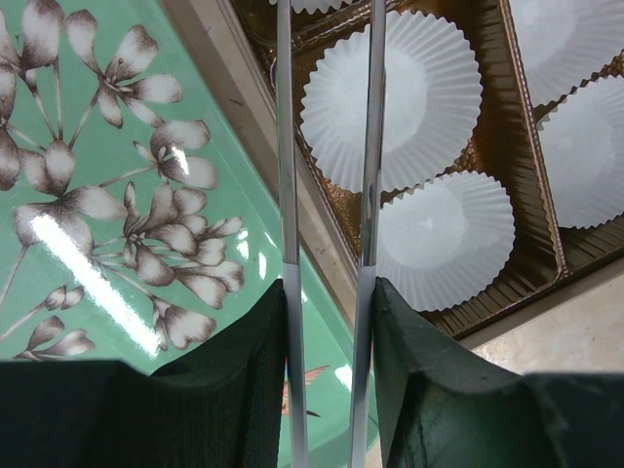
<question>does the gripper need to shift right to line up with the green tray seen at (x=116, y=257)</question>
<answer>No.</answer>
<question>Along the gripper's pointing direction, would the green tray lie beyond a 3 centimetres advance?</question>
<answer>Yes.</answer>
